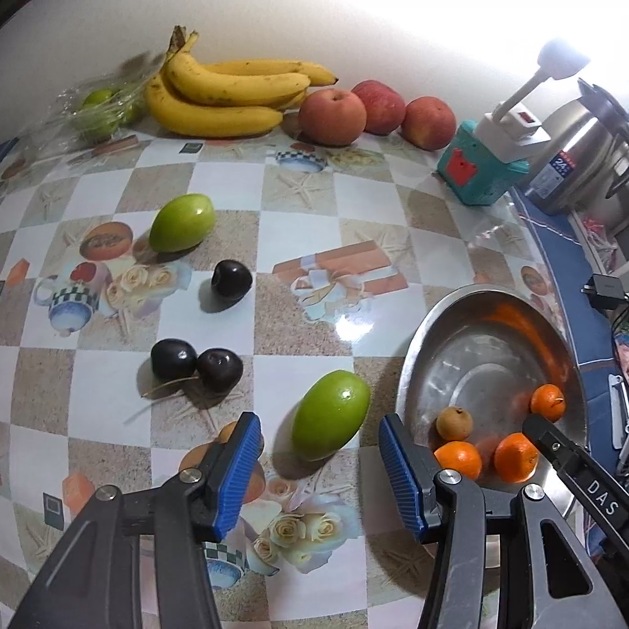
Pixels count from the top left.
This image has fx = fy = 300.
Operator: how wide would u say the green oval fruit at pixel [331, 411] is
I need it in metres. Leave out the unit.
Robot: 0.035
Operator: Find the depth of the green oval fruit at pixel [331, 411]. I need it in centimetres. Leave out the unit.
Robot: 15.4
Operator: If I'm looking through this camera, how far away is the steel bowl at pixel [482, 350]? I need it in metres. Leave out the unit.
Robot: 0.229
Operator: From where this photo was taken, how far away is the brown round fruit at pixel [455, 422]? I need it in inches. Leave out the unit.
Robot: 7.1
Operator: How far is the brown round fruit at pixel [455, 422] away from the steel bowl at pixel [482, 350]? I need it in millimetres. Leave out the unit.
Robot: 84
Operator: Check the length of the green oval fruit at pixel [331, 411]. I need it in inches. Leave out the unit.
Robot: 2.2
